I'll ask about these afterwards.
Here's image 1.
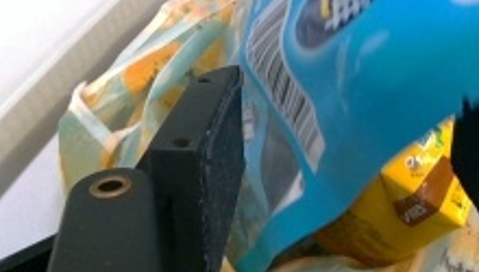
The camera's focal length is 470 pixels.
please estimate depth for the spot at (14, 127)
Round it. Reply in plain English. 25 cm from the camera.
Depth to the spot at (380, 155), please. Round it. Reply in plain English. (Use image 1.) 10 cm.
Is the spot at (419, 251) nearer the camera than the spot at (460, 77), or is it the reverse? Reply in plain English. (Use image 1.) the spot at (460, 77)
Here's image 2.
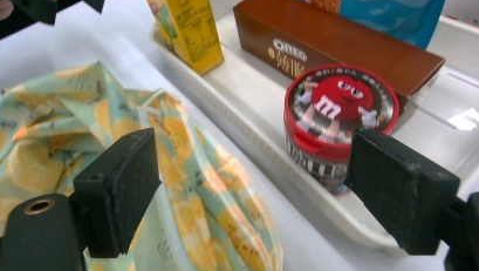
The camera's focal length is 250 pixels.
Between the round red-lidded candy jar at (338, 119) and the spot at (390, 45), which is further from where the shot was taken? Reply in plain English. The farther one is the spot at (390, 45).
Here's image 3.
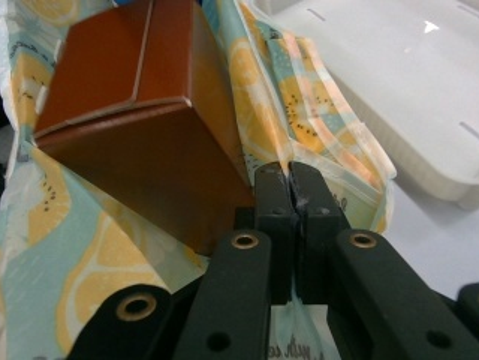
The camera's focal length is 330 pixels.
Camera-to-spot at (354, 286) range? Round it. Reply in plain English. That's 6 cm.
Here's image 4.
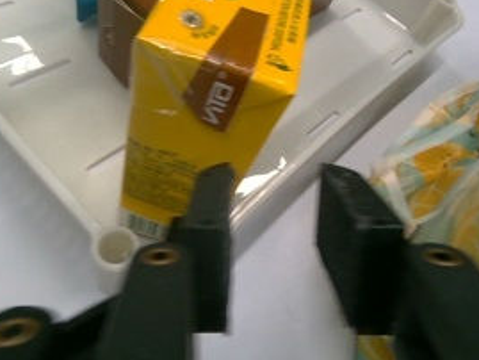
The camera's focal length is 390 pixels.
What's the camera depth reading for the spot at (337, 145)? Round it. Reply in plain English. Roughly 24 cm.
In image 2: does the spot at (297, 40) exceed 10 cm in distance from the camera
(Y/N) Y
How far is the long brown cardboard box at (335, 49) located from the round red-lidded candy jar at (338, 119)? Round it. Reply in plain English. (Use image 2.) About 9 cm, straight-line.
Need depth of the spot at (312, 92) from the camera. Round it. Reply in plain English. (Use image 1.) Depth: 12 cm.
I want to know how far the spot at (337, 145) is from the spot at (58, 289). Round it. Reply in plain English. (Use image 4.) I'd say 17 cm.
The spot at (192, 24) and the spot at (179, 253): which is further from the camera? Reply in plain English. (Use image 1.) That's the spot at (192, 24).
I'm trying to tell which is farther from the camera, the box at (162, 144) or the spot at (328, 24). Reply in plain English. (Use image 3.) The more distant is the spot at (328, 24).
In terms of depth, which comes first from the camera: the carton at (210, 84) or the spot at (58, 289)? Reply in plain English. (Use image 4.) The carton at (210, 84) is closer to the camera.
